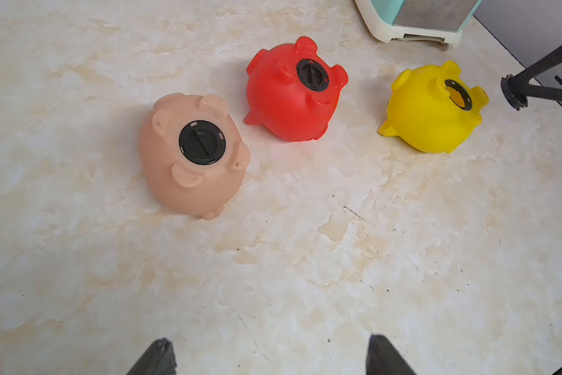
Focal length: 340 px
(1) If you're looking at the peach-pink piggy bank seen at [193, 151] in the image and want to look at the yellow piggy bank seen at [432, 107] next, which way do you shift your gaze, left or right?
Solution: Right
(2) In a horizontally flipped copy of this photo, which side would the peach-pink piggy bank seen at [193, 151] be on compared with the red piggy bank seen at [294, 88], left or right?
Solution: Right
(3) Which direction of camera yaw, right or left, would take the yellow piggy bank seen at [432, 107] farther from the middle of the image?
Solution: Left
(4) After rotating the image 180 degrees, would the peach-pink piggy bank seen at [193, 151] be shown lower than the red piggy bank seen at [294, 88]?
Solution: No
